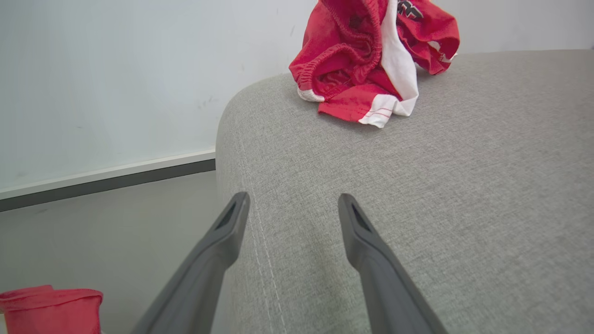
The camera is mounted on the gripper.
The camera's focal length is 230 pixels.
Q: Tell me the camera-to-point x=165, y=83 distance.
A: Around 0.497 meters
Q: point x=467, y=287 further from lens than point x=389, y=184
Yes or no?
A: No
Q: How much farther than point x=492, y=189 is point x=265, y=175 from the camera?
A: Around 0.052 meters
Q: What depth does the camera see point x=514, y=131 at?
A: Around 0.169 meters
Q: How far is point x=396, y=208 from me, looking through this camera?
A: Around 0.137 meters
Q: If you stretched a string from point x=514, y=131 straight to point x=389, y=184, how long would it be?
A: Around 0.119 meters
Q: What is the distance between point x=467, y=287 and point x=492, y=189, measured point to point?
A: Around 0.070 meters
